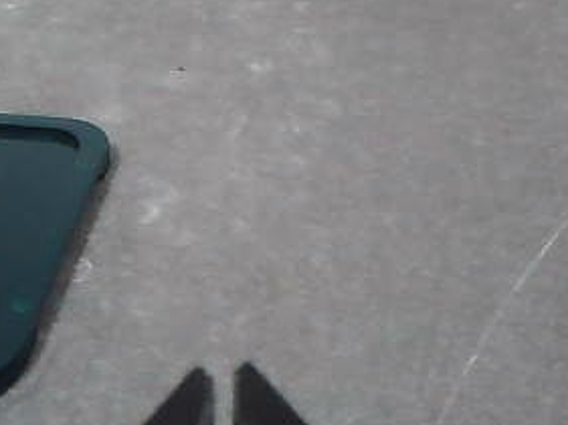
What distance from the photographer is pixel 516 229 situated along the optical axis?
1.178 ft

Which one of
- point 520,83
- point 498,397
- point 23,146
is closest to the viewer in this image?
point 498,397

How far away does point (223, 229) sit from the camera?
346mm

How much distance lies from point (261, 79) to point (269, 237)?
129 millimetres

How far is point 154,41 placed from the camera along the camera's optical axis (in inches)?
18.74

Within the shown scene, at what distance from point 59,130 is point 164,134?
0.153 ft

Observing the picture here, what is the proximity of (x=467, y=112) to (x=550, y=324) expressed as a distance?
14.6 centimetres

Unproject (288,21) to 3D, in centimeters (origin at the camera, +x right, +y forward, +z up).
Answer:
(0.2, 50.9, 10.7)

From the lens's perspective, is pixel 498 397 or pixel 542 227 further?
pixel 542 227

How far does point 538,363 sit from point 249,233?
0.366ft

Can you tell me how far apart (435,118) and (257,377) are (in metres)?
0.326

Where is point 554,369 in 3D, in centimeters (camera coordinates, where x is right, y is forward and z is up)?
(8.5, 29.8, -4.9)

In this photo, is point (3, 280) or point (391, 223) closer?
point (3, 280)

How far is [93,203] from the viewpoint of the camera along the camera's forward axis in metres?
0.354

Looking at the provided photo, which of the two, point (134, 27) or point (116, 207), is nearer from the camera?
point (116, 207)

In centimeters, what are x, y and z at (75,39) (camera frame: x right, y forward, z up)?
(-11.0, 47.2, 9.2)

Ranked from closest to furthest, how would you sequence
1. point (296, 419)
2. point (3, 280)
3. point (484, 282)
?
point (296, 419) → point (3, 280) → point (484, 282)

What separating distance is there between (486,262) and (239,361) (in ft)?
0.349

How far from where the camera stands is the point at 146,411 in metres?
0.270

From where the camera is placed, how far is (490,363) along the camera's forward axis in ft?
0.980

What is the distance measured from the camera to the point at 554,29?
1.704 ft

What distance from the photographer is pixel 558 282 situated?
335mm

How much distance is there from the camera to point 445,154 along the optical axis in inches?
15.81
